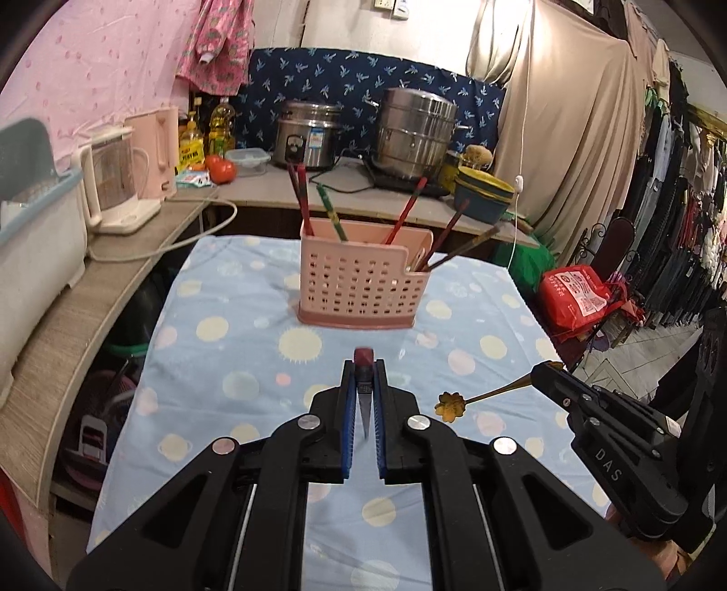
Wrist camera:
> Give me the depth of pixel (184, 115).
about 77.6 centimetres
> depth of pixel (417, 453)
about 7.3 centimetres
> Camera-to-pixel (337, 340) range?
about 40.3 centimetres
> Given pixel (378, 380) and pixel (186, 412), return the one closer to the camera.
pixel (378, 380)
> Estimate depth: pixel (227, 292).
about 43.9 centimetres
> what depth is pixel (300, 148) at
about 86.1 centimetres
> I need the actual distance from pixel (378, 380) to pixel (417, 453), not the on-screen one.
about 4.1 centimetres
